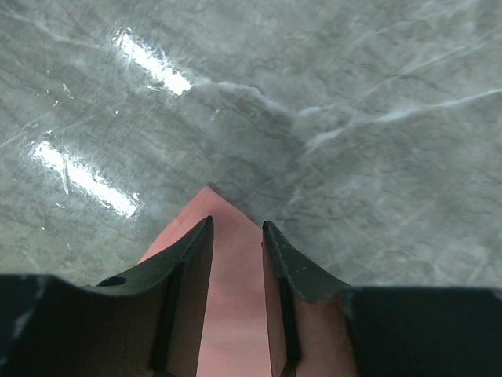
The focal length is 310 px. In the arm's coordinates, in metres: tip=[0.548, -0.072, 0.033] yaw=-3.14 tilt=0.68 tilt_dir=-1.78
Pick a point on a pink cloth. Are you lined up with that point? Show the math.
Pink cloth: at (234, 345)
Where the gripper would land if lowered straight down: (234, 218)
Gap right in the image ≈ 0.000 m
Gap up in the image ≈ -0.082 m
Image right, in the arm's axes = (cos(yaw), sin(yaw)) = (cos(-3.14), sin(-3.14)) = (-1.000, -0.002)
Image up, in the arm's axes = (-sin(yaw), cos(yaw)) = (0.002, -1.000)
Move = gap right · image right + gap up · image up = 0.000 · (-1.000, -0.002) + (-0.082) · (0.002, -1.000) = (0.000, 0.082) m
Target = tip + move = (0.548, -0.072) + (0.000, 0.082) = (0.548, 0.010) m
Distance to move = √(0.000² + 0.082²) = 0.082 m
Lined up (within 0.02 m)? 0.082 ≥ 0.02, so no
